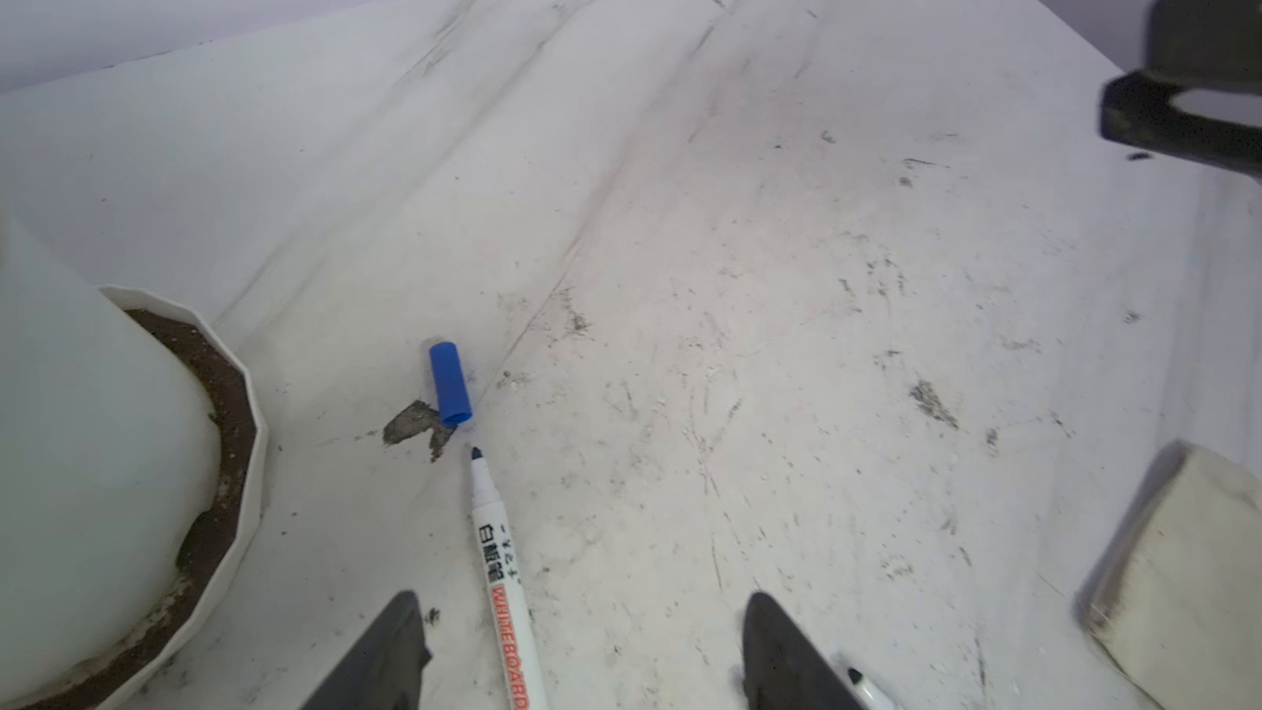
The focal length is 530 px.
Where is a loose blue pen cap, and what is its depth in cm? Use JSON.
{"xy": [450, 393], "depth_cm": 23.7}
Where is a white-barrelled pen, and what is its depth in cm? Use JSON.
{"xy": [505, 609], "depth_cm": 20.9}
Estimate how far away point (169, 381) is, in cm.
19.6
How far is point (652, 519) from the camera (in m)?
0.23
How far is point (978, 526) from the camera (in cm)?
24.9
